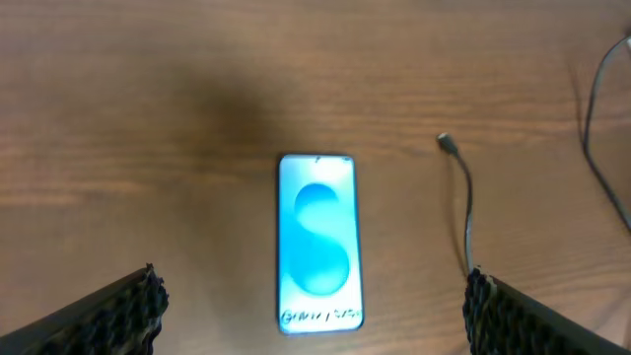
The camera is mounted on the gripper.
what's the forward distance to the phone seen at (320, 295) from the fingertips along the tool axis 134 mm
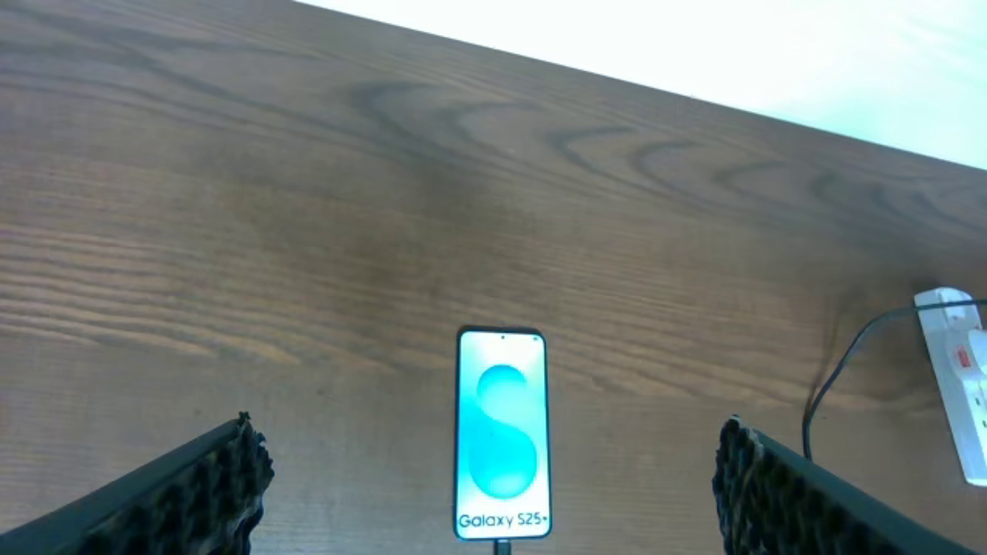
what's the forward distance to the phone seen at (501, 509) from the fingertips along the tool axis 192 mm
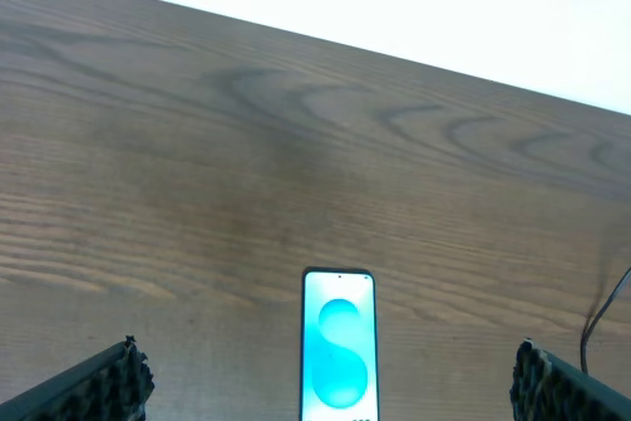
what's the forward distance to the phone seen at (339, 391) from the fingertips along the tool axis 207 mm
